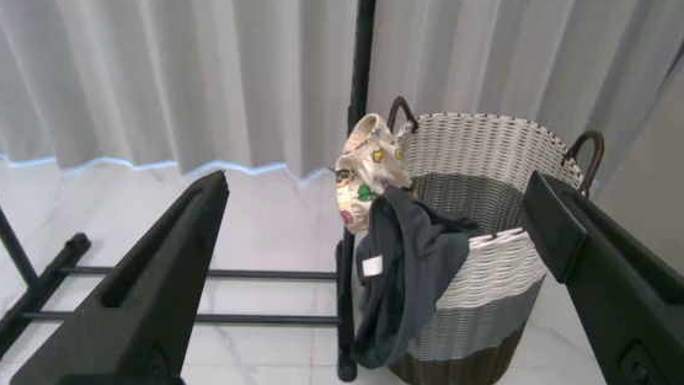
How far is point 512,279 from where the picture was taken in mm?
560

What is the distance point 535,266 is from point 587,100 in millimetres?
1009

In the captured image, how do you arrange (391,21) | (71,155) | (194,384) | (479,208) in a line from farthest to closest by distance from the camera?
1. (71,155)
2. (391,21)
3. (479,208)
4. (194,384)

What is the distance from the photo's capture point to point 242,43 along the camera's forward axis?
121.3 centimetres

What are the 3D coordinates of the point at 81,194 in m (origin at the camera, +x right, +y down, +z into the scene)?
(-0.828, 0.008, 1.263)

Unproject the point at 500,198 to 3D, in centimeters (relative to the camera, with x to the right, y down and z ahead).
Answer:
(36.5, 1.4, 91.6)

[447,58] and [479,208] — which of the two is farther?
[447,58]

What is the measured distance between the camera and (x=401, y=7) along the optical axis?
1.159 m

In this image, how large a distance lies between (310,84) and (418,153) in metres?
0.563

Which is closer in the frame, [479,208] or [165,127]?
[479,208]

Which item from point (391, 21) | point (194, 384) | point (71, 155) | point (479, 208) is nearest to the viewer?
point (194, 384)

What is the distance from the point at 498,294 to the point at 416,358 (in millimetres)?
225

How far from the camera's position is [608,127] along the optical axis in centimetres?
137.8

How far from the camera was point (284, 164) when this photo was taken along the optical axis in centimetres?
147.7

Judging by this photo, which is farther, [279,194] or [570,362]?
[279,194]

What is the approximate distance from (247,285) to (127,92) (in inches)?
30.83

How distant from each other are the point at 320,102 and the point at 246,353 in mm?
802

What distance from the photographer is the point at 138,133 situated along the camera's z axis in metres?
1.374

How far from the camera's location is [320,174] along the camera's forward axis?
1.456 metres

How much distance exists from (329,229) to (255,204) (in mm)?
261

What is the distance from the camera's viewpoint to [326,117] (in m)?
1.345

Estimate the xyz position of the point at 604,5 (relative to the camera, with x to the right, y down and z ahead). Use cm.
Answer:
(77.7, -55.4, 115.8)

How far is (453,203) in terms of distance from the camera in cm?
94.4
